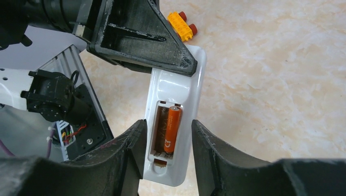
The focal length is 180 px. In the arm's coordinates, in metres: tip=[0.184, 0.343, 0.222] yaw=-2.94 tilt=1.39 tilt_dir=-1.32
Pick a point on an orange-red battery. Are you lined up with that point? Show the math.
Orange-red battery: pixel (172, 128)
Where the gripper would land if lowered vertically: (169, 125)
Error right in the image ≈ 0.003 m
Error up in the image ≈ -0.003 m
Image right, in the arm's axes = (cos(yaw), sin(yaw)) = (cos(-2.94), sin(-2.94)) = (-0.980, -0.200)
Image up, in the arm's axes = (-sin(yaw), cos(yaw)) = (0.200, -0.980)
Move = error right × image right + error up × image up = 0.003 × (-0.980, -0.200) + (-0.003) × (0.200, -0.980) = (-0.004, 0.002) m
New position = tip + move = (0.184, 0.343) + (-0.004, 0.002) = (0.180, 0.345) m
Length of the move = √((-0.004)² + 0.002²) = 0.004 m
Lined up (within 0.02 m)? 0.004 < 0.02, so yes
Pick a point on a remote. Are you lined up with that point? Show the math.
Remote: pixel (193, 90)
Where the gripper would land if lowered vertically: (169, 125)
Error right in the image ≈ 0.024 m
Error up in the image ≈ 0.028 m
Image right, in the arm's axes = (cos(yaw), sin(yaw)) = (cos(-2.94), sin(-2.94)) = (-0.980, -0.200)
Image up, in the arm's axes = (-sin(yaw), cos(yaw)) = (0.200, -0.980)
Move = error right × image right + error up × image up = 0.024 × (-0.980, -0.200) + 0.028 × (0.200, -0.980) = (-0.018, -0.032) m
New position = tip + move = (0.184, 0.343) + (-0.018, -0.032) = (0.166, 0.311) m
Length of the move = √((-0.018)² + (-0.032)²) = 0.037 m
Lined up (within 0.02 m)? 0.037 ≥ 0.02, so no
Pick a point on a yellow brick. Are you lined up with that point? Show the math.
Yellow brick: pixel (182, 24)
Where the gripper would land if lowered vertically: (169, 125)
Error right in the image ≈ -0.018 m (measured in the arm's xy plane; from this camera angle, the point appears right of the landing spot)
Error up in the image ≈ 0.337 m
Image right, in the arm's axes = (cos(yaw), sin(yaw)) = (cos(-2.94), sin(-2.94)) = (-0.980, -0.200)
Image up, in the arm's axes = (-sin(yaw), cos(yaw)) = (0.200, -0.980)
Move = error right × image right + error up × image up = -0.018 × (-0.980, -0.200) + 0.337 × (0.200, -0.980) = (0.085, -0.327) m
New position = tip + move = (0.184, 0.343) + (0.085, -0.327) = (0.269, 0.016) m
Length of the move = √(0.085² + (-0.327)²) = 0.338 m
Lined up (within 0.02 m)? 0.338 ≥ 0.02, so no
